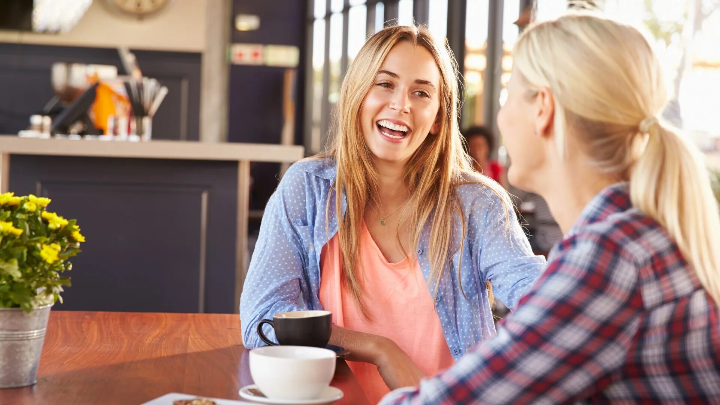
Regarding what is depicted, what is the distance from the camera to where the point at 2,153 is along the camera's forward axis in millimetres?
2742

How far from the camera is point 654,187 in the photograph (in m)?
0.81

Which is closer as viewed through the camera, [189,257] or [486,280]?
[486,280]

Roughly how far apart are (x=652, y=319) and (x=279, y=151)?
7.51 feet

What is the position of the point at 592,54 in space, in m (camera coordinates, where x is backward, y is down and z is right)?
(-0.86, -0.16, 0.26)

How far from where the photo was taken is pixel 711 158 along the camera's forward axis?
325 cm

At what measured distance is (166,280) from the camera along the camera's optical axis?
290cm

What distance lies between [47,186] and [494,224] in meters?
1.89

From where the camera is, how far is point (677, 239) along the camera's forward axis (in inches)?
30.3

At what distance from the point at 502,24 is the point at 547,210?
1.72 metres

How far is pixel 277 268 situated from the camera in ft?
4.81

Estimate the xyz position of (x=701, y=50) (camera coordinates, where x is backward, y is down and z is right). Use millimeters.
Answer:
(-3473, -685, 1534)

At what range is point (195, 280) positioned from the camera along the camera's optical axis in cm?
291

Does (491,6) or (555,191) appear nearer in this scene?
(555,191)

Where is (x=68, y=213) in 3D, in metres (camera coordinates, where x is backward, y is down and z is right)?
(-2.83, 0.04, -1.07)

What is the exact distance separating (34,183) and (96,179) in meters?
0.21

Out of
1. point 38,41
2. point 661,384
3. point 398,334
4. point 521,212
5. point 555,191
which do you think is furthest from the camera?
point 38,41

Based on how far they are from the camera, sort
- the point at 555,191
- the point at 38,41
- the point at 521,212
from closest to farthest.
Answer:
the point at 555,191 → the point at 521,212 → the point at 38,41

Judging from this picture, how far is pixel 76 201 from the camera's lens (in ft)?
9.31

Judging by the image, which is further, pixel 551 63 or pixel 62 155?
pixel 62 155

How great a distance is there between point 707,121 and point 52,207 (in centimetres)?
273

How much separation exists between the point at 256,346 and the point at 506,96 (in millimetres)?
568

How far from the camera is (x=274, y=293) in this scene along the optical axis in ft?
4.66
